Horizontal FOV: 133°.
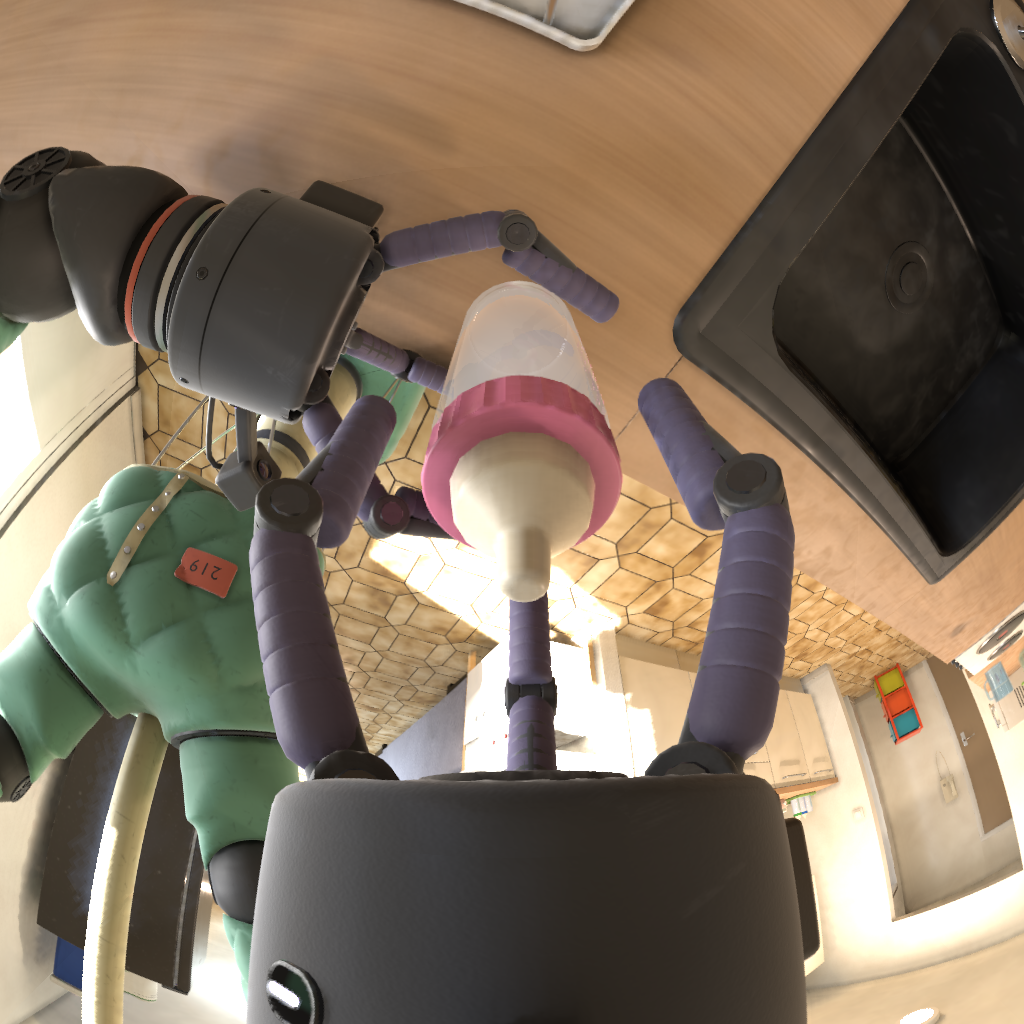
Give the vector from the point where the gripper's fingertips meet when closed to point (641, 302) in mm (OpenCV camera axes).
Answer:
(67, -105, 84)

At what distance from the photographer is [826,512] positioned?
318mm

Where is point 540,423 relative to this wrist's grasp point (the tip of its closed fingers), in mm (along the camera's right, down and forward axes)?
(5, -14, -20)

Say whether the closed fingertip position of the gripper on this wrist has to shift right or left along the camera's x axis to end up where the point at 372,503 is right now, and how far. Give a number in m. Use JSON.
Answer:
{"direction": "left", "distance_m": 0.050}

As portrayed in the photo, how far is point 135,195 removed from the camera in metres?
0.081

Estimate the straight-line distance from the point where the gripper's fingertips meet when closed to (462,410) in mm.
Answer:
29

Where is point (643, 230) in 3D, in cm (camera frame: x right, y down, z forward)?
(6.7, -14.3, 18.6)

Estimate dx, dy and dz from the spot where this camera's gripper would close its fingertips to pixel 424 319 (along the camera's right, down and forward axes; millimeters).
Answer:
(-50, -96, 92)

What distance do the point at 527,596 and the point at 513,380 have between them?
0.057 meters

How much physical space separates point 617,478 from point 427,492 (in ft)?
0.179

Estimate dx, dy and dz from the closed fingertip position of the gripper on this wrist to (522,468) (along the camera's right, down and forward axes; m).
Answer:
(0.000, -0.002, -0.024)

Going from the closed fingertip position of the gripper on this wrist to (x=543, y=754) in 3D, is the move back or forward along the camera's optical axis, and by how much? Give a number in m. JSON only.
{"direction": "back", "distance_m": 0.025}

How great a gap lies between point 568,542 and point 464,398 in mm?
49

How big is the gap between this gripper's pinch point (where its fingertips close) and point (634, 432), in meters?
0.166

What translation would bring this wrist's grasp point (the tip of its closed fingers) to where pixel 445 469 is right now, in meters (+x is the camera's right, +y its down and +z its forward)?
(-0.021, -0.003, -0.009)

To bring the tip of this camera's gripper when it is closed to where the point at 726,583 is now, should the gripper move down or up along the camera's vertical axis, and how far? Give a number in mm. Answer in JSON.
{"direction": "down", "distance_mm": 20}

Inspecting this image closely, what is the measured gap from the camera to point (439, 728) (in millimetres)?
2378

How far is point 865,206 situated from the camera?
263mm

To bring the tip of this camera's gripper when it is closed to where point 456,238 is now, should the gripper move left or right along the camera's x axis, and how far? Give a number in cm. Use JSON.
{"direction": "left", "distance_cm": 2.1}

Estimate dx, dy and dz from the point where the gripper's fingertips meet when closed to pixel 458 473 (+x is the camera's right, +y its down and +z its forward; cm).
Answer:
(-1.7, -0.2, -1.3)
